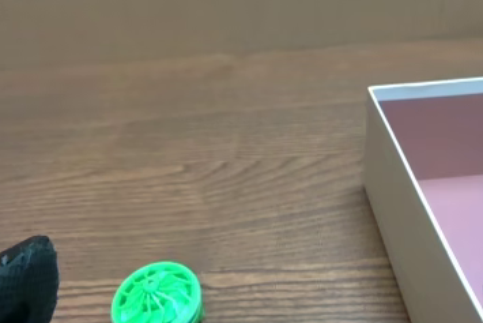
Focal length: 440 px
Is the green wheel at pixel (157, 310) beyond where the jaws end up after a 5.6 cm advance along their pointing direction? yep
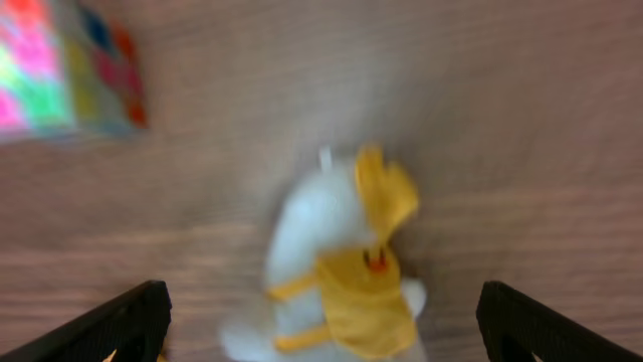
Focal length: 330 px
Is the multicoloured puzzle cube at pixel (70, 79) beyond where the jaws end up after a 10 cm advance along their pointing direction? nope
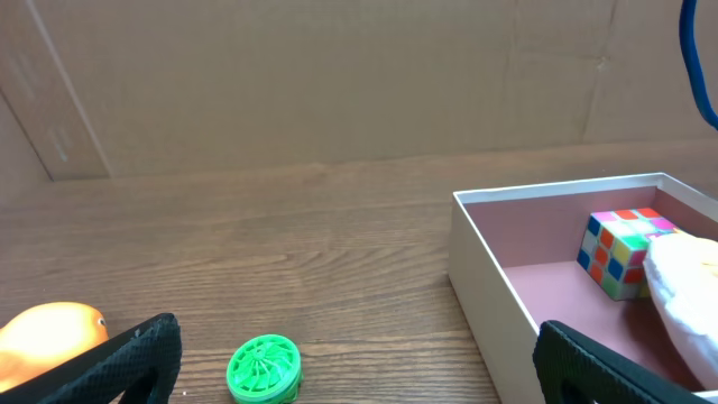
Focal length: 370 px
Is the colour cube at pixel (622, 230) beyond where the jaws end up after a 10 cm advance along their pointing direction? yep
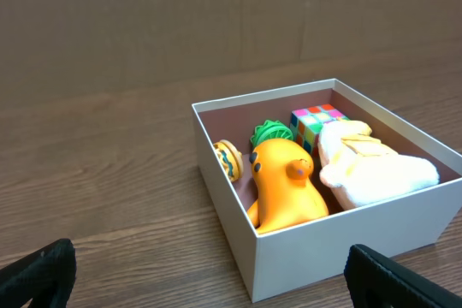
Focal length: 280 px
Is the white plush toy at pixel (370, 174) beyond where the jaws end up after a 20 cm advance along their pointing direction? nope
